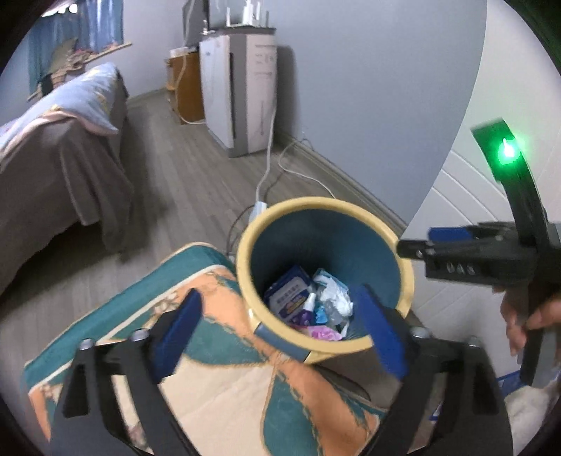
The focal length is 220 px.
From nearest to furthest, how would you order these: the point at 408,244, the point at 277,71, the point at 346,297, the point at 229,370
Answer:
the point at 408,244
the point at 229,370
the point at 346,297
the point at 277,71

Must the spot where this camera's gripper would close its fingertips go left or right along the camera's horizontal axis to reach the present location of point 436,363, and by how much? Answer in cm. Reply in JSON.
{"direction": "right", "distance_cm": 5.3}

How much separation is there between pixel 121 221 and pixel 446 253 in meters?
0.822

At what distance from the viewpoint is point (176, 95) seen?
1.071 meters

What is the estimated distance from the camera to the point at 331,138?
2.441ft

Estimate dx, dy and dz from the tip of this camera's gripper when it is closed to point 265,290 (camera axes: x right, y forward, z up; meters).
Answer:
(-0.029, 0.273, -0.080)

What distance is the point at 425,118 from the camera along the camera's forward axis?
41.1cm

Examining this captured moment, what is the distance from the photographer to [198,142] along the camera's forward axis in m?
1.048

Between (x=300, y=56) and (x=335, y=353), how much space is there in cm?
94.1

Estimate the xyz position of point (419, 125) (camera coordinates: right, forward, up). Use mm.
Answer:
(368, 438, 284)

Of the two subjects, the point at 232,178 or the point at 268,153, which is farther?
the point at 268,153

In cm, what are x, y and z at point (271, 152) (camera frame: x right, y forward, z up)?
(-4.4, 98.6, 38.0)

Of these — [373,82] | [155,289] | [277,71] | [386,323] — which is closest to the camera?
[386,323]

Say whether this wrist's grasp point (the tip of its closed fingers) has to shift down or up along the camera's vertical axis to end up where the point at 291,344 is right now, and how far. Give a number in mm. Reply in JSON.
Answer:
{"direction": "down", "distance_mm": 88}

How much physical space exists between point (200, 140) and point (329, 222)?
994 mm

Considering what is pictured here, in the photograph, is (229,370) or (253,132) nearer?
(229,370)

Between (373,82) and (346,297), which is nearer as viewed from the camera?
(346,297)

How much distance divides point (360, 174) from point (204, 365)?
71.7cm

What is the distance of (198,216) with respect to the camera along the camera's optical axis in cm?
69.2

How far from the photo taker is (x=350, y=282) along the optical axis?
447mm

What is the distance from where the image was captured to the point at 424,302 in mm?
447

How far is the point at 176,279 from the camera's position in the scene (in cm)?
27.7

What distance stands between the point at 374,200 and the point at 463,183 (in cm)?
40.9

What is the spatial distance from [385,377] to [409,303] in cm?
30.1

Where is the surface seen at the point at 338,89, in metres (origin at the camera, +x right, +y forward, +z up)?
(0.195, 0.605, 0.485)

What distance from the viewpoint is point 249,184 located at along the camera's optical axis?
811 mm

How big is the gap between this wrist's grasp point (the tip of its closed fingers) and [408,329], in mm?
80
